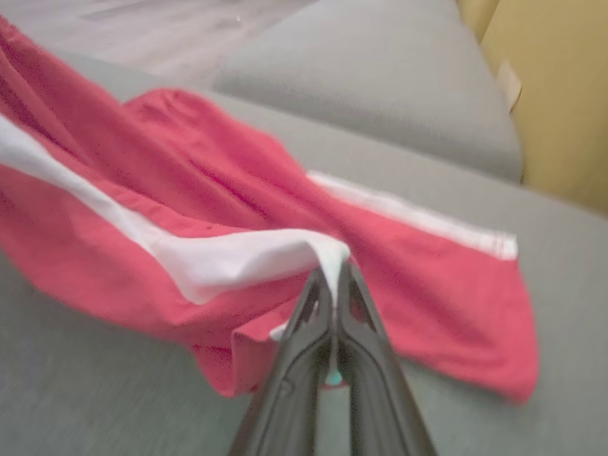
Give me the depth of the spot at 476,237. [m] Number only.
0.293

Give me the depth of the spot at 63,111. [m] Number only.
0.193

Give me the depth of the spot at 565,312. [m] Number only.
0.257

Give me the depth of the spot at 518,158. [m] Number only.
0.606

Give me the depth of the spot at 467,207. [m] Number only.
0.340

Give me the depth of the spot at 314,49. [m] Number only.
0.673

